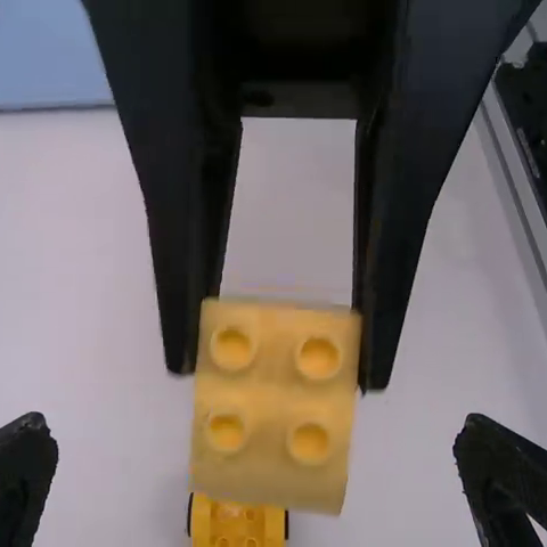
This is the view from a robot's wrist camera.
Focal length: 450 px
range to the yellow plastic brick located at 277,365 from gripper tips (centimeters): 2.3
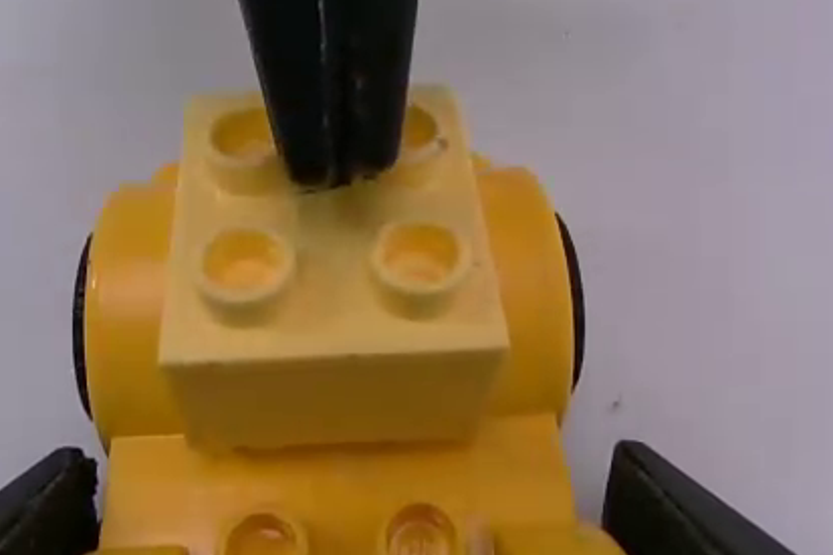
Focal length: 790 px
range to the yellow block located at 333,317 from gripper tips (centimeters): 3.3
